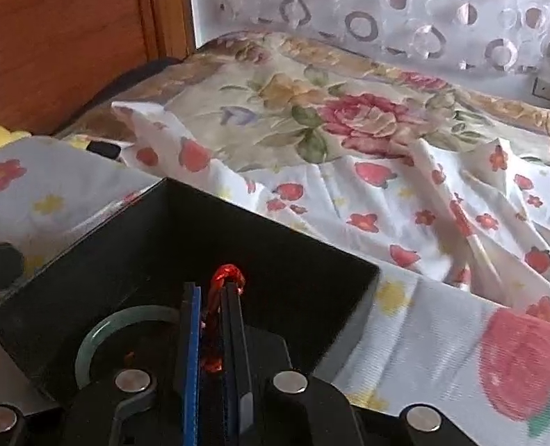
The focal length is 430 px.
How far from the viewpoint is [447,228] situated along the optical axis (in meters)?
0.650

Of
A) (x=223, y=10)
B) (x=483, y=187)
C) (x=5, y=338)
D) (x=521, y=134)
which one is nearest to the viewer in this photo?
(x=5, y=338)

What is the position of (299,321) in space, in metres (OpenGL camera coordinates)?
(0.013, -0.049, -0.211)

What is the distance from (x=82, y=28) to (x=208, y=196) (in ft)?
3.143

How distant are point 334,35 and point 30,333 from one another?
6.404 ft

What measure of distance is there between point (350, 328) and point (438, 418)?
9.1 cm

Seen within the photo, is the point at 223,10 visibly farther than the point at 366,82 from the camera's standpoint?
Yes

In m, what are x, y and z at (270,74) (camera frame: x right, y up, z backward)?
(-0.005, 0.379, -1.056)

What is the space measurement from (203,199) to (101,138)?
58.5 cm

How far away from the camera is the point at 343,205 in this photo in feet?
2.343

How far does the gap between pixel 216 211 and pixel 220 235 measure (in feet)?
0.045

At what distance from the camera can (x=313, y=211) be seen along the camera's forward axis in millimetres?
705

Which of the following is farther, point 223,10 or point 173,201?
point 223,10

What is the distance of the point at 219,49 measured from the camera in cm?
118.5

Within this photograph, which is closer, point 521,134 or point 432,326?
point 432,326

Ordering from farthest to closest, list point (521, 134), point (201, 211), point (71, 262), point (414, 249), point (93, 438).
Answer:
point (521, 134)
point (414, 249)
point (201, 211)
point (71, 262)
point (93, 438)

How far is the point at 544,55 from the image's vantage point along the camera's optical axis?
4.794ft

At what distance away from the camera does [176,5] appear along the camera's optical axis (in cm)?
189.6

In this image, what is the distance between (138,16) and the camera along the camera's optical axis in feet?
3.543

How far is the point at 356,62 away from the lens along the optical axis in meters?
1.174

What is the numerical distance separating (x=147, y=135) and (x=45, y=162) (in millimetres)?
392

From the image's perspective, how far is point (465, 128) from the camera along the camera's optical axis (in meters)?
0.910

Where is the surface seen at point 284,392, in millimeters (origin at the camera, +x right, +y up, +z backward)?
(3, -33, -80)
